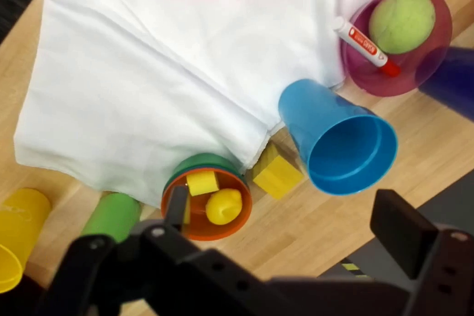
How wide does the lemon measure?
About 0.05m.
Which one is more in the foreground, the upright light blue cup or the lemon?
The upright light blue cup.
Tell which is farther away: the red-capped marker or the orange bowl at x=200, y=230.
The orange bowl.
Is the yellow block more than 0.03m wide, edge to edge?
Yes.
distance from camera to the purple bowl at x=409, y=84?
About 0.40m.
I'm trying to tell which is farther from the camera, the green ball or the yellow block.
The yellow block.
